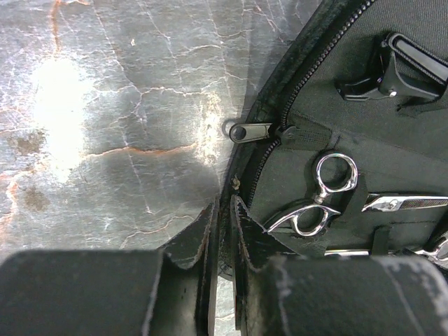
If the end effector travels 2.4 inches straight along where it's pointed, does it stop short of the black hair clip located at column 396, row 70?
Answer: Nope
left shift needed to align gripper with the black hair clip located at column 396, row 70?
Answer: Nope
